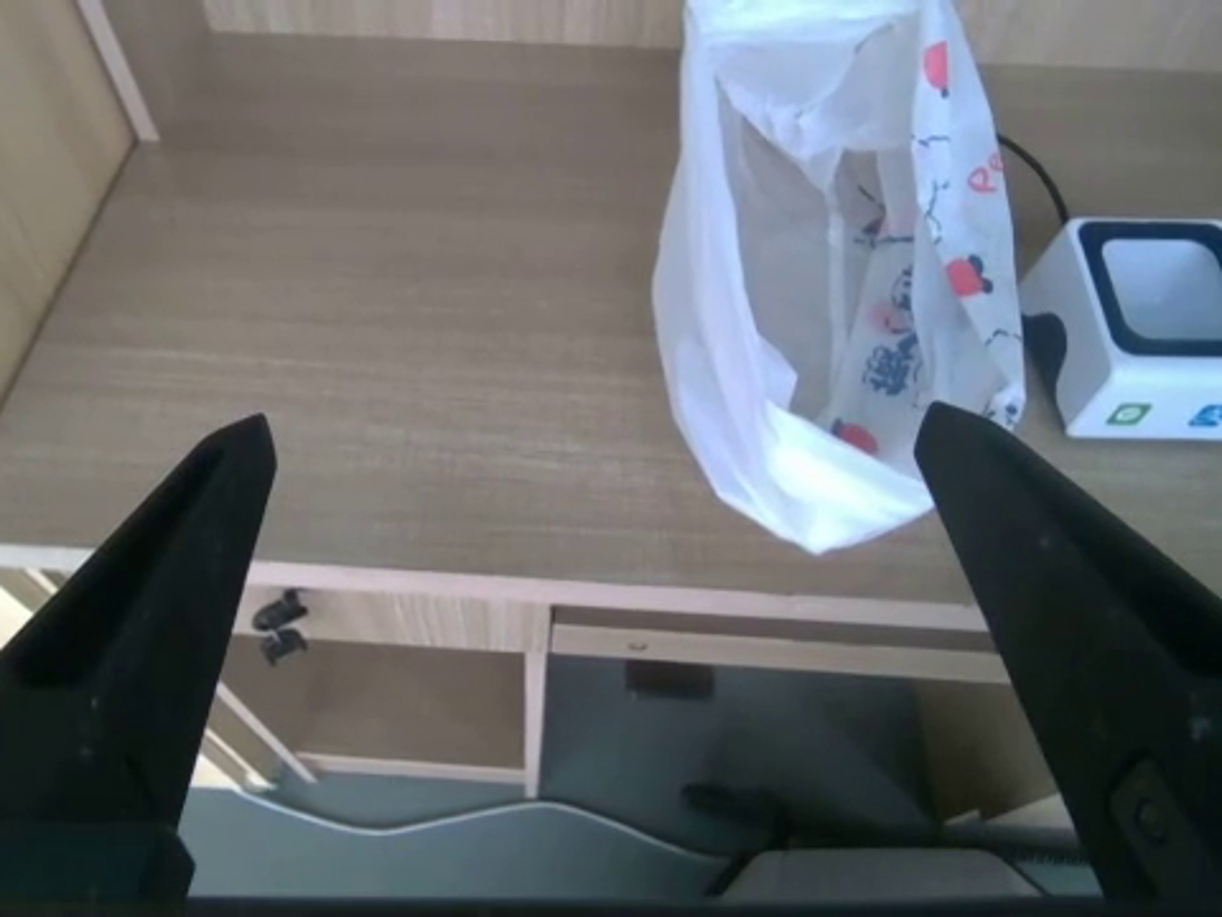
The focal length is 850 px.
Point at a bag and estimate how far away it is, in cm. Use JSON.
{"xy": [833, 291], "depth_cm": 53.3}
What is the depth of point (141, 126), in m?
0.60
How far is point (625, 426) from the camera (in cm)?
47.9
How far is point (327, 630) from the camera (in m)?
0.54
